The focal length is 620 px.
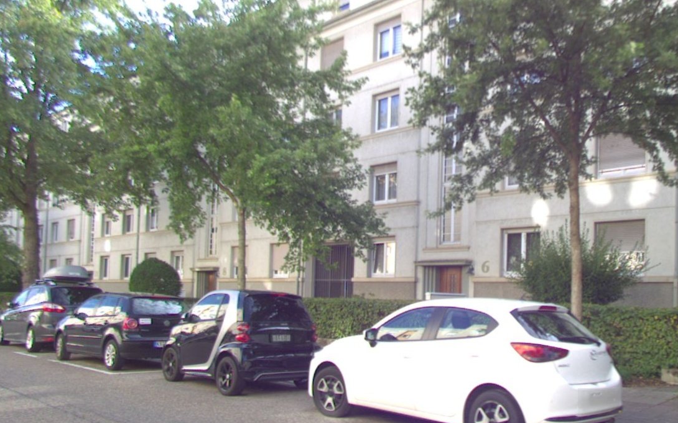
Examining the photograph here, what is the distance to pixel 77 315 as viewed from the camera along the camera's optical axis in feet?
43.5

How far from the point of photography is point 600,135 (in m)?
12.6

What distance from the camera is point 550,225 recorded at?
19.8 metres

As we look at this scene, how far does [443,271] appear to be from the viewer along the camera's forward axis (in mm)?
23718

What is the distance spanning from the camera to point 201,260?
3697 cm

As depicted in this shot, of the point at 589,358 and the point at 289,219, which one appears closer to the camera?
the point at 589,358

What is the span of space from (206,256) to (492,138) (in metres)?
28.2

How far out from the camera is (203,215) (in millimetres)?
20009

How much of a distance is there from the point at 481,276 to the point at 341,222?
5939 mm

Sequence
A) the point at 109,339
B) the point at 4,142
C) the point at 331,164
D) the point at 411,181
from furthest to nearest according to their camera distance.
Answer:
the point at 4,142, the point at 411,181, the point at 331,164, the point at 109,339

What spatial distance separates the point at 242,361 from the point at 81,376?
3578 mm

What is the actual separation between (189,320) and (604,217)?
44.0 ft

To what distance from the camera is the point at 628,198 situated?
17813 mm

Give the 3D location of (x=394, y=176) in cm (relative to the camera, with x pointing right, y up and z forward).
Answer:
(237, 146, 2649)

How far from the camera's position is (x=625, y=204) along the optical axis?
17856 mm

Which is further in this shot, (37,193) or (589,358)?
(37,193)

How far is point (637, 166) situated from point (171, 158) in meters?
13.8

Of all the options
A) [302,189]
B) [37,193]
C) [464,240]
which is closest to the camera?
[302,189]

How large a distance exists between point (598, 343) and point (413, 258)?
18707 millimetres

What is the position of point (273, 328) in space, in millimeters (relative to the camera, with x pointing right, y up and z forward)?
(-935, -1679, 9236)

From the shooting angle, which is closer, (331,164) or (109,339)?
(109,339)

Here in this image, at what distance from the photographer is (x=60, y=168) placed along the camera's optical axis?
30566mm

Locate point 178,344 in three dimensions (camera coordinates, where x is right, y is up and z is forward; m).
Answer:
(-2.53, -2.07, 10.17)
